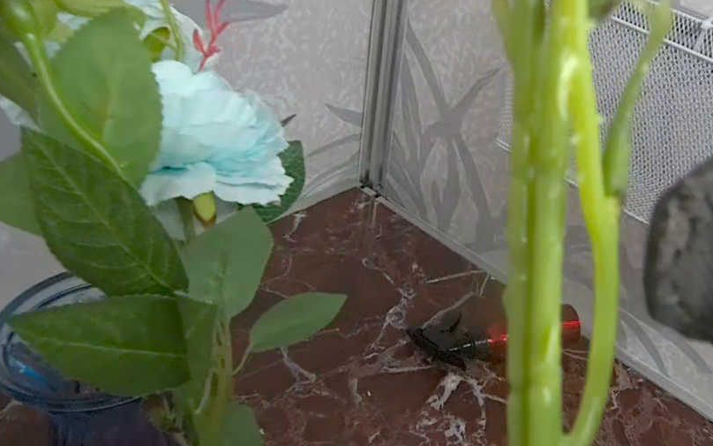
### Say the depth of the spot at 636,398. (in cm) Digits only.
62.7

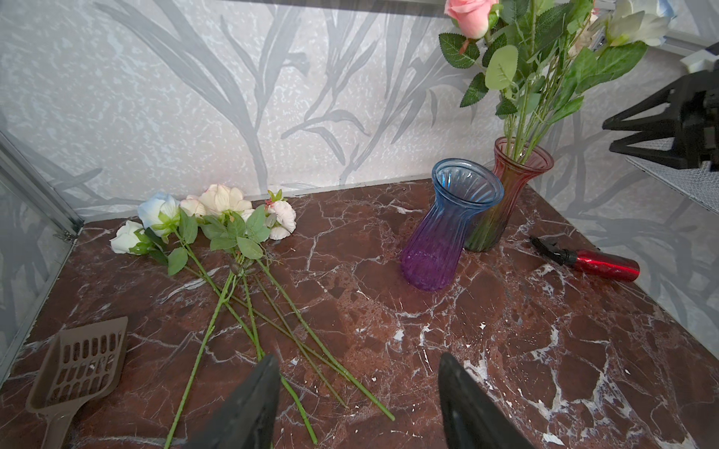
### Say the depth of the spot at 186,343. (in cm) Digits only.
39.0

